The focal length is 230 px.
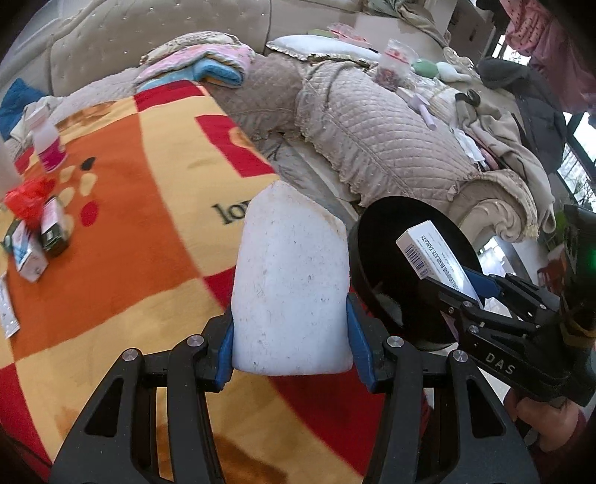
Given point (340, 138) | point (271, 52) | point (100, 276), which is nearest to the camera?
point (100, 276)

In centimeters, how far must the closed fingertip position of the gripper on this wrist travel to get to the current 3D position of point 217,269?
6.6

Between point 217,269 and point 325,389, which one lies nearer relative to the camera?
point 325,389

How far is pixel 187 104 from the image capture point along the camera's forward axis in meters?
0.297

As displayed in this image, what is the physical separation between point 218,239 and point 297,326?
112mm

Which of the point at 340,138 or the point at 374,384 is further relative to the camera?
the point at 340,138

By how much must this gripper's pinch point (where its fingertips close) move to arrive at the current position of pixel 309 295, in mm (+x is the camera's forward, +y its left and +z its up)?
(-33, -7, 13)

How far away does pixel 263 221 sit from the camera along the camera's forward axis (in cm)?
9.6

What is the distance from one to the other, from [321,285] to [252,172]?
0.164 m

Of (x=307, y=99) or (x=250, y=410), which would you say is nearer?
(x=250, y=410)

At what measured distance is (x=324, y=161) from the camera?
99.5 cm

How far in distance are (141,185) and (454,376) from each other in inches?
10.58

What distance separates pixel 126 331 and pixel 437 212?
1.248 ft

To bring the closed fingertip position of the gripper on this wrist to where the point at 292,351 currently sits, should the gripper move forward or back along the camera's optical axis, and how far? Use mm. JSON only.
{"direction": "back", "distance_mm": 44}

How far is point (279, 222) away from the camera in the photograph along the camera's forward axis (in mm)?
94

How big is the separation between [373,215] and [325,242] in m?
0.177

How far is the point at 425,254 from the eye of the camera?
6.16 inches

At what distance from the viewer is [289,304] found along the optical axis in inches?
3.57

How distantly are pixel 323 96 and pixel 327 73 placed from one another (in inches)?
6.09

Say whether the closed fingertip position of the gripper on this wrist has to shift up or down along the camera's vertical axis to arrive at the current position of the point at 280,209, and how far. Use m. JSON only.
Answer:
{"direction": "up", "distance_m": 0.049}

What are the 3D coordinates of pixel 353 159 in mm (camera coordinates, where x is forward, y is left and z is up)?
(828, -226, 323)

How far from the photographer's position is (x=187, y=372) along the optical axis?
6.1 cm

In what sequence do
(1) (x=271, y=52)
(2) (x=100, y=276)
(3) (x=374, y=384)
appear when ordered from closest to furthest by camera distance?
(3) (x=374, y=384)
(2) (x=100, y=276)
(1) (x=271, y=52)

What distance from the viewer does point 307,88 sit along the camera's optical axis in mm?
893

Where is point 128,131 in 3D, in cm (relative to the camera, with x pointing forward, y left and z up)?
(24.1, 24.3, 16.3)

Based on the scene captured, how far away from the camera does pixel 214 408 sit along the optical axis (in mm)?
108

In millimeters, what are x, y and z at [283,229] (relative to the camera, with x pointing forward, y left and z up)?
(94, 5, 6)
